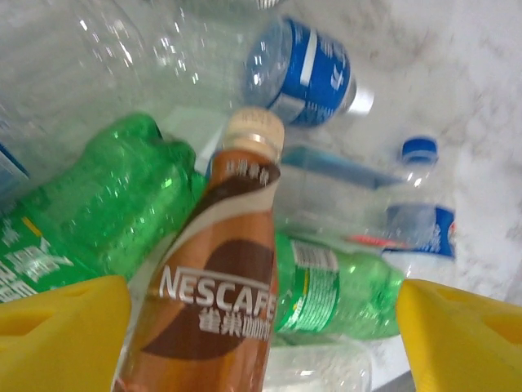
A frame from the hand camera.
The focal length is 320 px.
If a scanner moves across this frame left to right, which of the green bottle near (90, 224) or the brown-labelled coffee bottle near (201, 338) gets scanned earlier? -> the green bottle
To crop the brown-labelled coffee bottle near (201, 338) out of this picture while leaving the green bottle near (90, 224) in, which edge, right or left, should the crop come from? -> right
